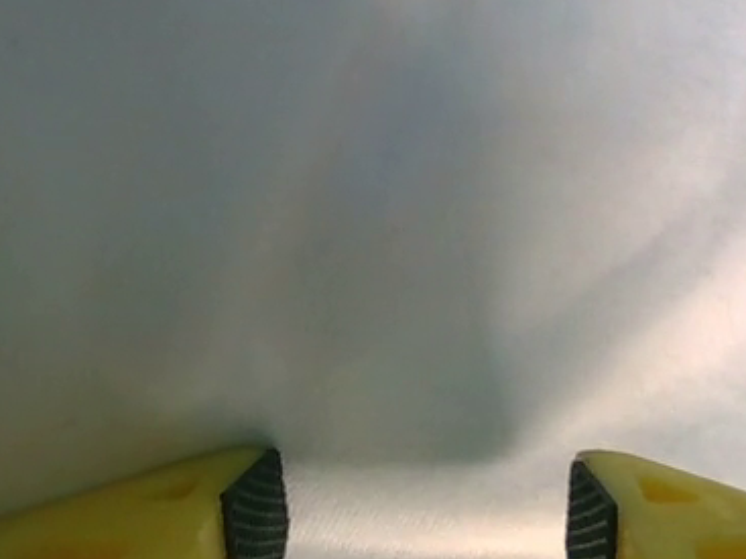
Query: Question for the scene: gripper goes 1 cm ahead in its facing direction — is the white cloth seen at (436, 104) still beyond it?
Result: yes
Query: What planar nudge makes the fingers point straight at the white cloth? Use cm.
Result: right: 0 cm, then up: 4 cm
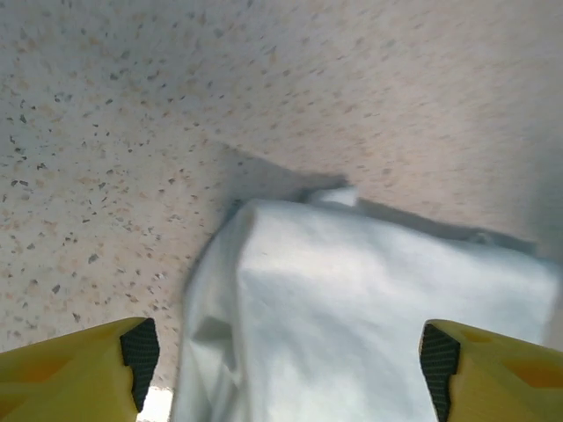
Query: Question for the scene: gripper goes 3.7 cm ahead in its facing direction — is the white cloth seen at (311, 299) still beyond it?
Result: yes
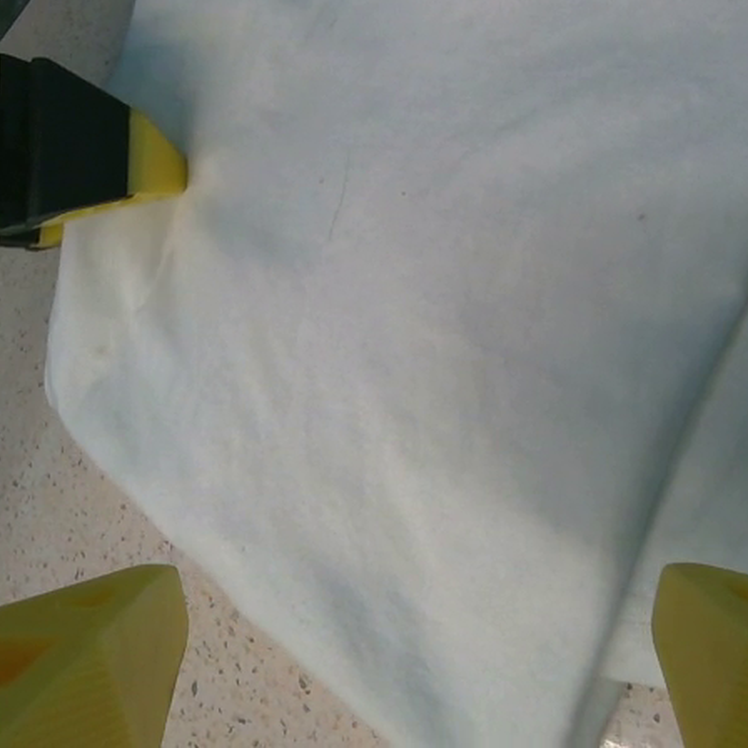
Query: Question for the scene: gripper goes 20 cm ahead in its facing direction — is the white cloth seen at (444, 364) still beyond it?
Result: no
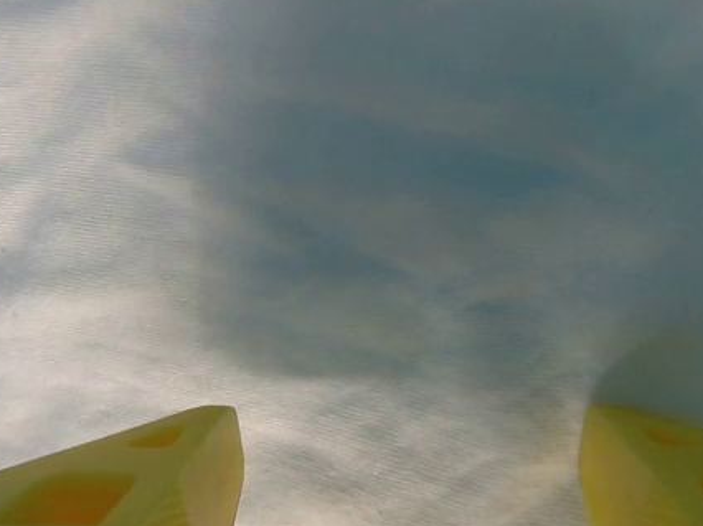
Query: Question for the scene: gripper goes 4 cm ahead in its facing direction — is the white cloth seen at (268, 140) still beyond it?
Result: no
